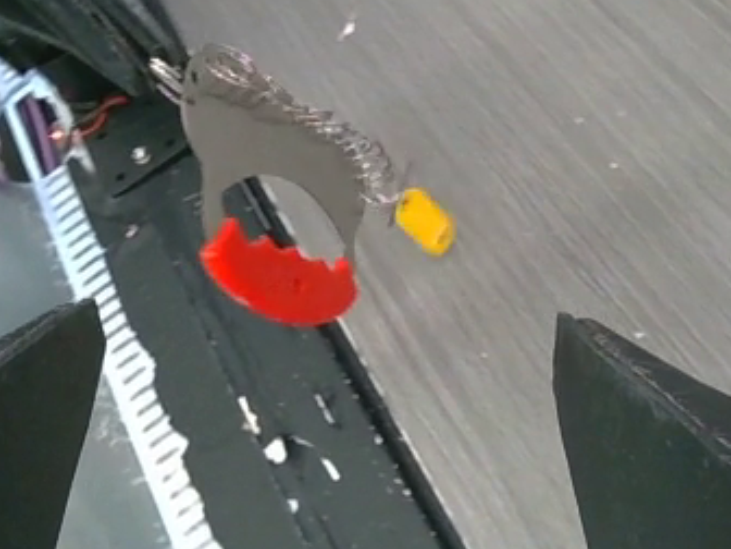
- Along the viewing direction, how far away is the point at (640, 399)?
[1] 7.7 cm
[2] 10.9 cm
[3] 5.5 cm
- 2
- distance from the point at (586, 59) to the point at (471, 46)?
[1] 7.0 cm
[2] 3.8 cm
- 1
- What's nearer the camera in this picture, the point at (555, 458) or the point at (471, 46)?
[1] the point at (555, 458)
[2] the point at (471, 46)
- 1
- Camera distance of the point at (505, 310)?
[1] 86.7 cm
[2] 45.2 cm
- 2
- How much distance lies between the point at (555, 458) and the point at (714, 316), point to point?
[1] 1.3 cm
[2] 2.6 cm
[3] 10.3 cm
[4] 5.2 cm
- 3
- which is deeper the point at (586, 59) or the point at (714, 316)
[1] the point at (586, 59)
[2] the point at (714, 316)
- 1
- What distance separates the point at (505, 310) from the point at (205, 38)?
[1] 29.2 cm
[2] 44.5 cm
[3] 67.7 cm
[4] 103.2 cm
- 1
